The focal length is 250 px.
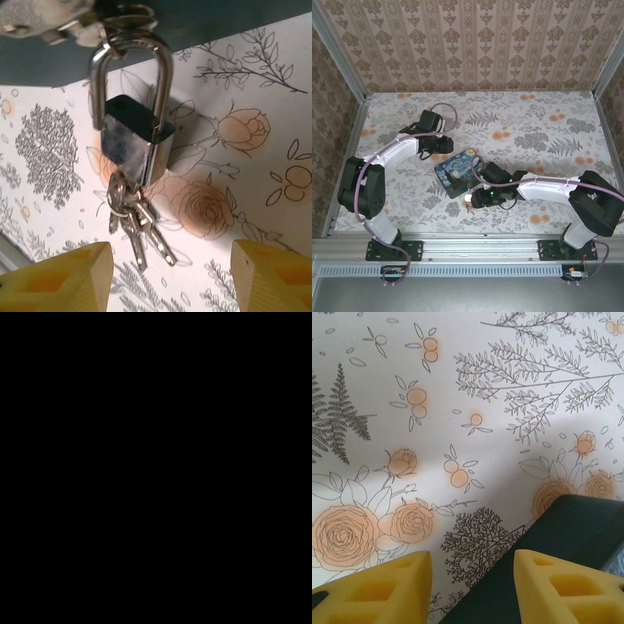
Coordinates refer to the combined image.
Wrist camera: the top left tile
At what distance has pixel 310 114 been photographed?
82 millimetres

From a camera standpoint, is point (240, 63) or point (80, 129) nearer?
point (240, 63)

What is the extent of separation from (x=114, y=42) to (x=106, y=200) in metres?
0.090

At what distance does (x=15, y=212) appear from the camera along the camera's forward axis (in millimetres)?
189

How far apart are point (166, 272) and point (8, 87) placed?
146mm

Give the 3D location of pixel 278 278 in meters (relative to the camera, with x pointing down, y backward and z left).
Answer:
(0.031, -0.062, -0.031)

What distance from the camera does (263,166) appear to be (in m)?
0.094

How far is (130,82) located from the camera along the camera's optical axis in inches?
4.57

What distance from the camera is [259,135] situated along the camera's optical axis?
9.2 centimetres

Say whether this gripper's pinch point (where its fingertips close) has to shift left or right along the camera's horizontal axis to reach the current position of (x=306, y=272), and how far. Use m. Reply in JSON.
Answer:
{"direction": "right", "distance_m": 0.036}

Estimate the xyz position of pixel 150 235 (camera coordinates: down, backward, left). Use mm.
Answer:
(39, -126, 3)

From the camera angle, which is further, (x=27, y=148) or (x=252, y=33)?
(x=27, y=148)

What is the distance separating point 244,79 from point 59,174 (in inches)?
4.60

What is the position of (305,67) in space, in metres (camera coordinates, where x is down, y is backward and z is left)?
(-0.029, -0.081, -0.049)

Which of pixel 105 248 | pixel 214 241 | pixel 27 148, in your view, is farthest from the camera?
pixel 27 148

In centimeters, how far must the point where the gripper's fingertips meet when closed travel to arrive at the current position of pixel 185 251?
3.0

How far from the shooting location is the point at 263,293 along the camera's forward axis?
6.4cm

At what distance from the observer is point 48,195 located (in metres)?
0.164

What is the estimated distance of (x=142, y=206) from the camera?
0.124 m

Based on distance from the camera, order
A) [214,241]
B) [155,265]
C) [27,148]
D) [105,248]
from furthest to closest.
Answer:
1. [27,148]
2. [155,265]
3. [214,241]
4. [105,248]

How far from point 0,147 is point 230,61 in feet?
0.540

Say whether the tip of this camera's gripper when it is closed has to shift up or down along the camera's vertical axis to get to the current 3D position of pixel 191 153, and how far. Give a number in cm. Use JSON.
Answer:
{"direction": "up", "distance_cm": 3.6}

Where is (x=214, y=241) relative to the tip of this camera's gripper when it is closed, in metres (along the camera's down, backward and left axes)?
(0.002, -0.018, -0.020)

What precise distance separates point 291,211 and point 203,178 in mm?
36

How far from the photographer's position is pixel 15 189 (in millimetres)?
182

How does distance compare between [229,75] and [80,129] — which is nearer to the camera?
[229,75]

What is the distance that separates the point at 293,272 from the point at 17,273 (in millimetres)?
77
